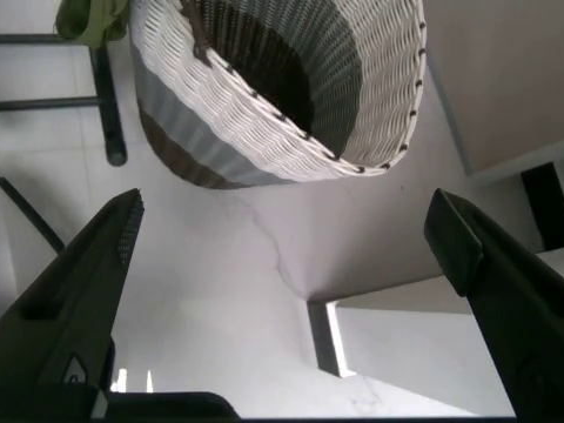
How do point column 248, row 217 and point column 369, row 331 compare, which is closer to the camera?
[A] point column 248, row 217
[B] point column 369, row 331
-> [B] point column 369, row 331
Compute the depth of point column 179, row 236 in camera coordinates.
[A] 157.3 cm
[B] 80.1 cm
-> [B] 80.1 cm
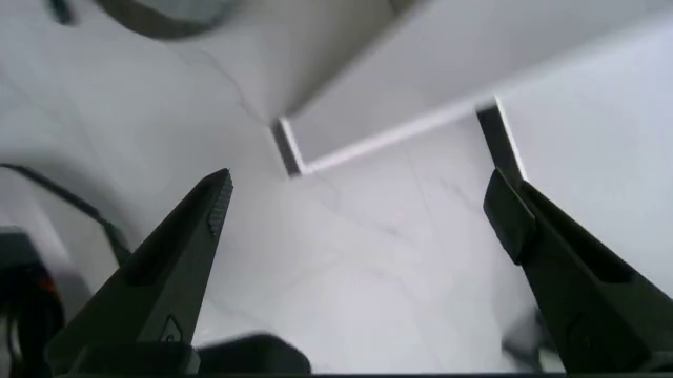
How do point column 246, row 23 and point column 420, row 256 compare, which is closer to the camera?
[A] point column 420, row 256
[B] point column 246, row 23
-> [B] point column 246, row 23
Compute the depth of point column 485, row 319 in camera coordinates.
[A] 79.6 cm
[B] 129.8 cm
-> [B] 129.8 cm
